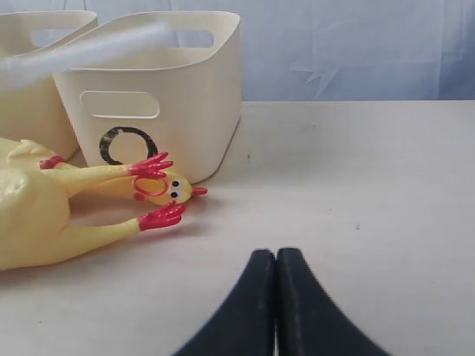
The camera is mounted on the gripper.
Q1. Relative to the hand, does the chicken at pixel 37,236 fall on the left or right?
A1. left

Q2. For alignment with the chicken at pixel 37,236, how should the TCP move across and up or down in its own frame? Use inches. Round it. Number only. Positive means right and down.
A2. [-8, 4]

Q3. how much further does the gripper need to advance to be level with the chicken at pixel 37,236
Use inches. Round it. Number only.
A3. 8

